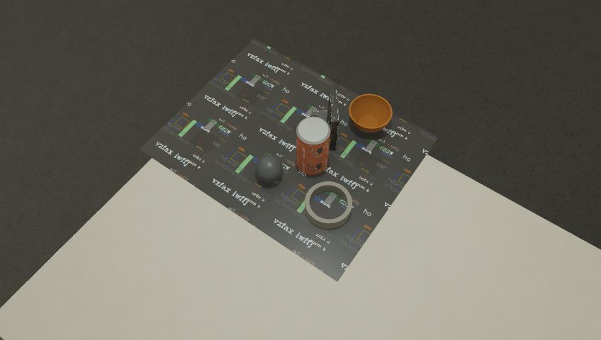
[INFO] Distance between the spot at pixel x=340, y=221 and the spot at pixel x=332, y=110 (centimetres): 22.3 cm
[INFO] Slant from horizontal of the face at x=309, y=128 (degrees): 0°
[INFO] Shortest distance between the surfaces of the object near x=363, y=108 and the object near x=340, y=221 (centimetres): 13.7 cm
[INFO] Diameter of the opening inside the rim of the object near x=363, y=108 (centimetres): 8.6 cm
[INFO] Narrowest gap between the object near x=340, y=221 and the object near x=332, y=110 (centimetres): 9.0 cm
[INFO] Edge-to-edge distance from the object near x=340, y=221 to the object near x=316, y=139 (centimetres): 3.1 cm
